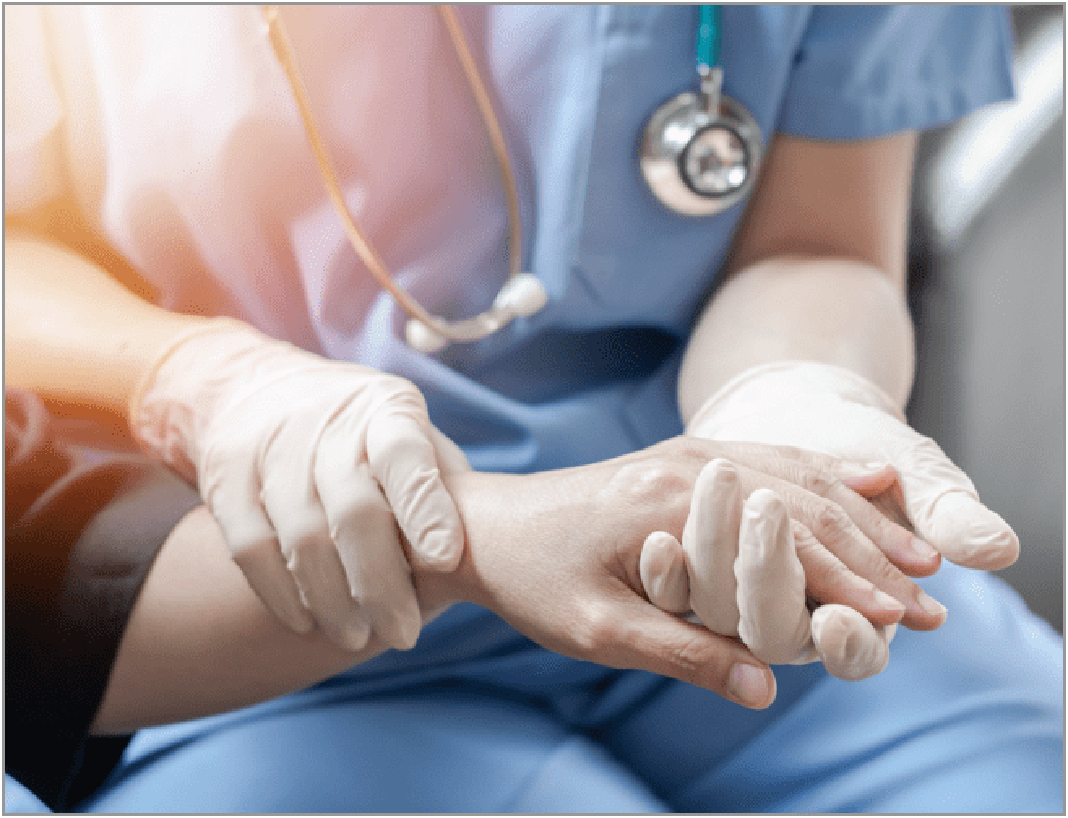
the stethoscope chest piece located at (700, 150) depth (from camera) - 0.389 meters
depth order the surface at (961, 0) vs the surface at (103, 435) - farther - the surface at (961, 0)
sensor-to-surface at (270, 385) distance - 0.387 meters
